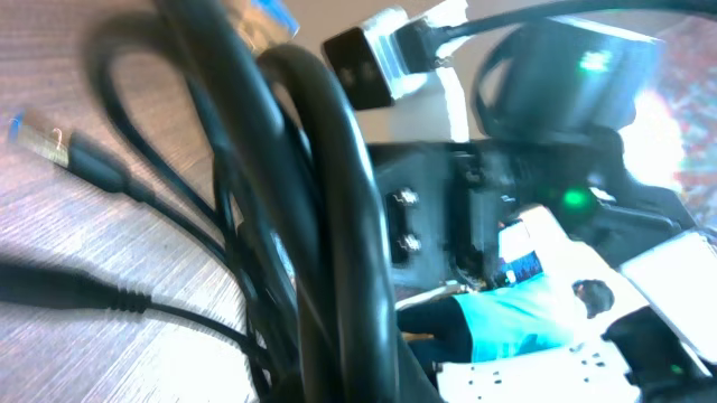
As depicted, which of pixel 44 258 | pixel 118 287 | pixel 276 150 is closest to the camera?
pixel 276 150

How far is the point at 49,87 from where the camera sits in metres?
0.314

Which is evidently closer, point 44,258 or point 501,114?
point 501,114

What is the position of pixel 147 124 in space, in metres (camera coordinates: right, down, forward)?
(-0.235, -0.086, 0.400)

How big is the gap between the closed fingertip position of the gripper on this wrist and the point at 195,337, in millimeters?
313

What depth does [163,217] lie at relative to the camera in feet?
1.214

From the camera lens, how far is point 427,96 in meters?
0.172

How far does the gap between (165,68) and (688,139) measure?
2.766 m

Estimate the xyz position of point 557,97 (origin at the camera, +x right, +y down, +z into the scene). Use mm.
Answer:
(96, -51, 175)

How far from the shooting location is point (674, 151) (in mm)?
2166

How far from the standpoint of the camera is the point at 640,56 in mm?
170

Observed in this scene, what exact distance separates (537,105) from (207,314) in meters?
0.352

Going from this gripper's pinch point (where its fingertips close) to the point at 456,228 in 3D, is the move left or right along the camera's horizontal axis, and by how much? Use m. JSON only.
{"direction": "right", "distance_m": 0.045}

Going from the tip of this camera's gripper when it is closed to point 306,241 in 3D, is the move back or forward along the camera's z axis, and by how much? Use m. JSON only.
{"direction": "back", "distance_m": 0.038}

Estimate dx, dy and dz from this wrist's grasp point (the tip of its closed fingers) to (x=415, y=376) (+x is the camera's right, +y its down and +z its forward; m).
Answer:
(0.011, -0.004, -0.033)

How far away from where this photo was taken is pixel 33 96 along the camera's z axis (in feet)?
0.978

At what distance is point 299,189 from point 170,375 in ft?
1.093

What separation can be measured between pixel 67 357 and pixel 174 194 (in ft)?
0.615

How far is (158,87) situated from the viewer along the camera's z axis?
1.445 ft

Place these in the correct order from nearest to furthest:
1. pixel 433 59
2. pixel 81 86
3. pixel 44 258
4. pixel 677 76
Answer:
pixel 433 59 → pixel 44 258 → pixel 81 86 → pixel 677 76

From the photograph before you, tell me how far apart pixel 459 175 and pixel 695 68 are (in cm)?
261.9

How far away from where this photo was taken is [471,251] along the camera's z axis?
0.161 m

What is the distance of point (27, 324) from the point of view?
0.778 feet

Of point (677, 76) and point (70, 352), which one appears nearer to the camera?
point (70, 352)

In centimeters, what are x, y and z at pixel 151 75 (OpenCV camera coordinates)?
(-25.1, -15.4, 43.6)

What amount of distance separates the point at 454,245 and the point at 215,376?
0.992 ft

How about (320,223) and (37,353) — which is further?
(37,353)
